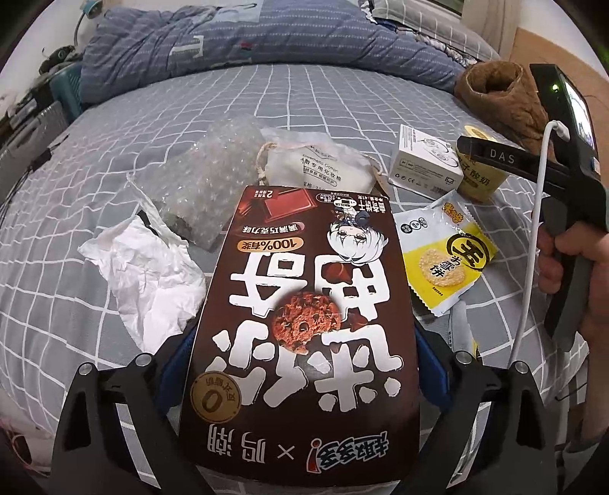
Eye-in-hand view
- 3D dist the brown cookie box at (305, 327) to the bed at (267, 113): 32 cm
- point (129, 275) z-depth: 10 cm
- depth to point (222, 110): 32 cm
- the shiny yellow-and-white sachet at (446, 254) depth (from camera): 16 cm
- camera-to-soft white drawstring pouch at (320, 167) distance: 16 cm
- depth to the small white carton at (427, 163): 18 cm
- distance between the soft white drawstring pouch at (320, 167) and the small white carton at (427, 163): 10 cm
